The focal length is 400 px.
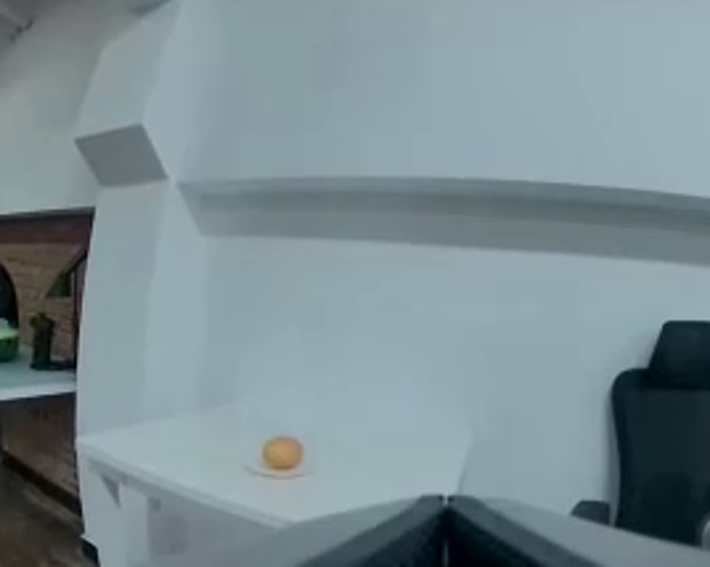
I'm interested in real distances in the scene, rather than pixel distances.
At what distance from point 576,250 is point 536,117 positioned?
0.391m

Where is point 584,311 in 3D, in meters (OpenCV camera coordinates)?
(0.634, 0.076, 0.989)

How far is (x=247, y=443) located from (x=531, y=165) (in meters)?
0.998

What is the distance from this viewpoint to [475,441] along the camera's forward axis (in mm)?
1059

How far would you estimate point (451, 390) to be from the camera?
1101 mm

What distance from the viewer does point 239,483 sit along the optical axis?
72.7 centimetres

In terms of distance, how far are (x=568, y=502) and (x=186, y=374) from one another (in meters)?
1.332

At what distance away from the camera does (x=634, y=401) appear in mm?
862

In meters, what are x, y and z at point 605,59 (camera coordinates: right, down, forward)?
(0.667, -0.649, 0.895)

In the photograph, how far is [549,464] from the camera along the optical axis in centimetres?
97.3

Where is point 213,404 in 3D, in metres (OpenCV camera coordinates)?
(-0.510, 0.417, 1.394)

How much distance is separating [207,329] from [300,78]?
2.958 feet

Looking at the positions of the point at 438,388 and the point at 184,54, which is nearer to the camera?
the point at 438,388

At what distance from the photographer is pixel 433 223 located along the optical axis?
1.178 m

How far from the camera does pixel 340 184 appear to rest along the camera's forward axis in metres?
1.205

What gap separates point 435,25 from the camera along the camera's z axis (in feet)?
3.578

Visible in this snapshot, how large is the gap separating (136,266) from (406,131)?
3.260ft

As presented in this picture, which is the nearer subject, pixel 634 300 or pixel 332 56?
pixel 634 300

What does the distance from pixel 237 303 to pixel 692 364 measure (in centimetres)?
141.5

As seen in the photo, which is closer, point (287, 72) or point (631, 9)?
point (631, 9)

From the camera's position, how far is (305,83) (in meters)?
1.222
